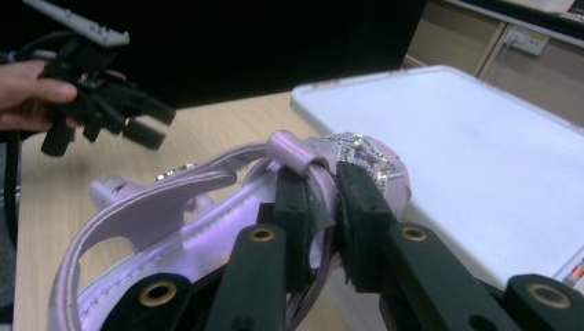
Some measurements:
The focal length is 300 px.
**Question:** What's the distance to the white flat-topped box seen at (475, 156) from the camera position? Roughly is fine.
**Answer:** 0.24 metres

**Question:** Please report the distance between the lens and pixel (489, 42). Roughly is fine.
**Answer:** 1.45 metres

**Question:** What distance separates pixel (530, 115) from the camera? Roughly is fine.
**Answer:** 0.32 metres

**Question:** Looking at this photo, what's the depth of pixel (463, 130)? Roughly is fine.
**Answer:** 0.27 metres

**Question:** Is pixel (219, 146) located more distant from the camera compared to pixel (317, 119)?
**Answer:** yes

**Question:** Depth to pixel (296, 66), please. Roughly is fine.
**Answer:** 1.37 metres

